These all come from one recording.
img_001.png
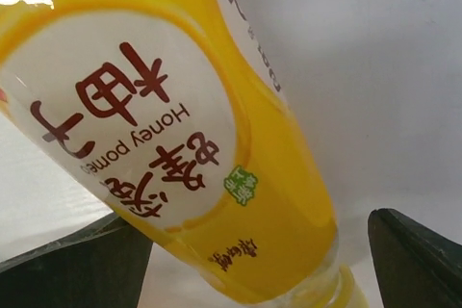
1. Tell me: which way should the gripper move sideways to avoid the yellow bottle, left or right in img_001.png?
right
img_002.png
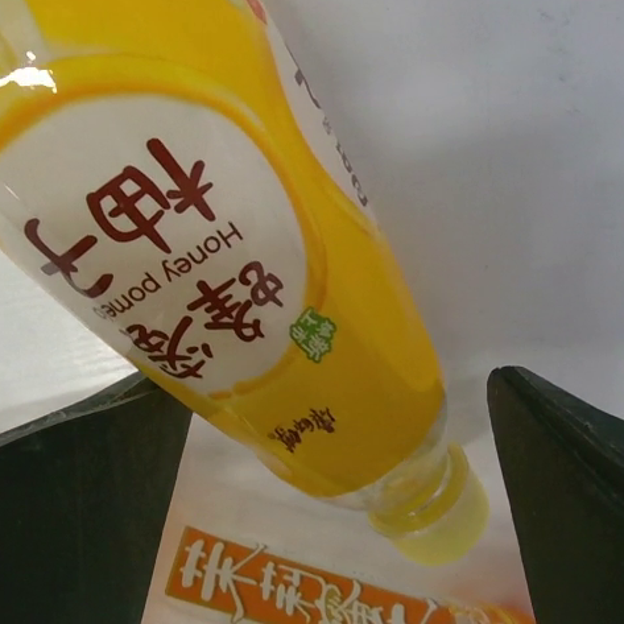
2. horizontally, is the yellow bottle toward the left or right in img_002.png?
left
